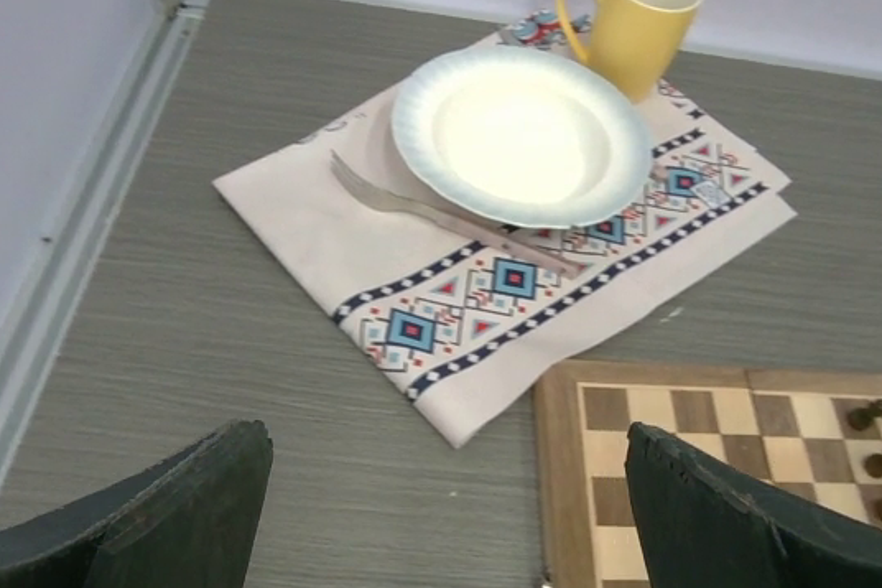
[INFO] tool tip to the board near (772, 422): 0.346 m
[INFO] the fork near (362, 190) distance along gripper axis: 0.335 m
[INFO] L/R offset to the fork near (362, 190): left by 0.069 m
